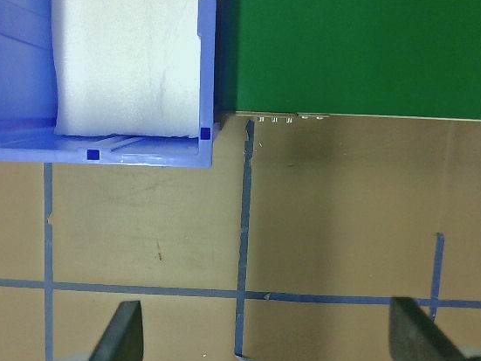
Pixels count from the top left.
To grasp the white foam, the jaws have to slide left.
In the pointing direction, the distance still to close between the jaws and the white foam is 29.1 cm.
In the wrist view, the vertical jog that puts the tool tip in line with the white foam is 15.7 cm up.
